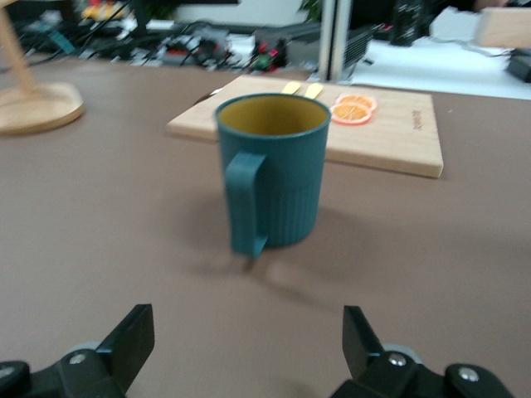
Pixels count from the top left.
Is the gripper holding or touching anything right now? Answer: No, its two black fingers are open and empty.
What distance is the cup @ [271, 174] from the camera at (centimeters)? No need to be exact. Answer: ~21 centimeters.
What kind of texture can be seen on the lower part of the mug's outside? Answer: It has fine vertical ridges running around it.
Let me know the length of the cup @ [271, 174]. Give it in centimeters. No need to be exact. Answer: ~12 centimeters.
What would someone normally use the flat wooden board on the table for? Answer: Cutting or serving food
